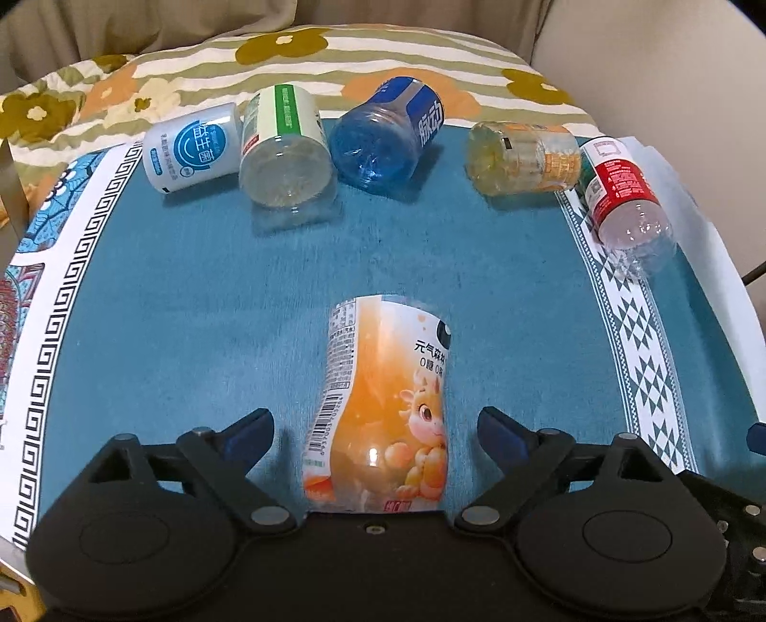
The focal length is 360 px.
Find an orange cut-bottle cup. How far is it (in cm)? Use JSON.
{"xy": [383, 407], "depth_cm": 12.3}
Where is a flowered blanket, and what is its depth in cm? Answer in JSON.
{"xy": [287, 58], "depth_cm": 66.5}
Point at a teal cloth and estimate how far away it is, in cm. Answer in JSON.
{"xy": [192, 297], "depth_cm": 22.0}
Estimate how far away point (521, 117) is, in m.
0.598
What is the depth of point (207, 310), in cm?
21.7
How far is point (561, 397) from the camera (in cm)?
20.3
